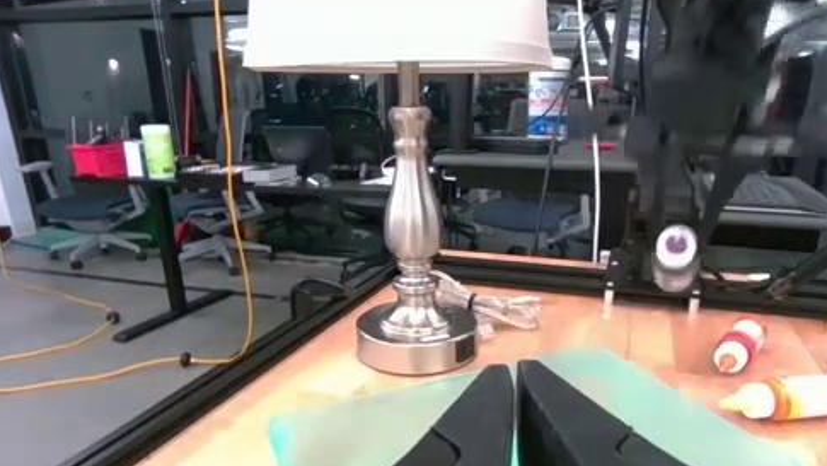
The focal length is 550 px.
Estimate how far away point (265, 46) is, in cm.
48.0
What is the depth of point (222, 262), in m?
3.167
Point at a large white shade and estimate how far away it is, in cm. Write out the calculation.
Pixel: (329, 24)
Edges: (249, 26), (546, 26)
Apparent size = 546 - 249 = 297 px
Physical size: about 26.4 cm
Depth = focal length * physical size / apparent size = 550 * 26.4 / 297 = 48.9 cm
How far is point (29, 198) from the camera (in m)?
3.432
